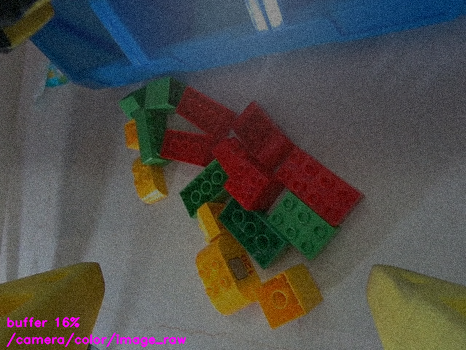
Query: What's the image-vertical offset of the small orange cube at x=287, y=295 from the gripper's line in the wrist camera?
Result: Down 95 mm.
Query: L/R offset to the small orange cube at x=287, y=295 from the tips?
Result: Right 38 mm.
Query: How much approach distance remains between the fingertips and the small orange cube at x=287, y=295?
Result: Around 74 mm.
